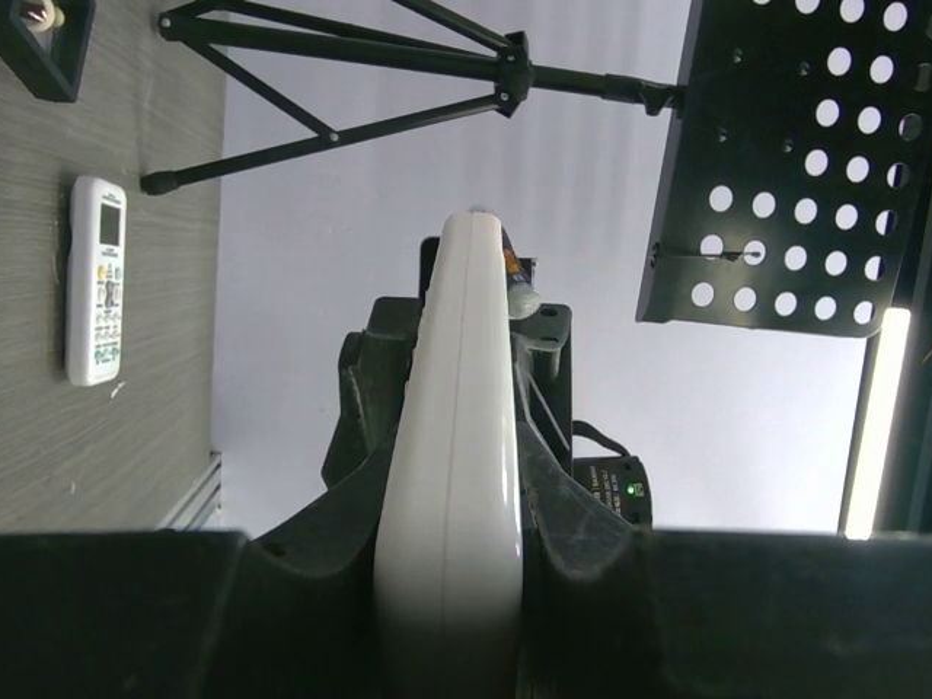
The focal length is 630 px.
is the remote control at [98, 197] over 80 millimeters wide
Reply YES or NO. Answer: NO
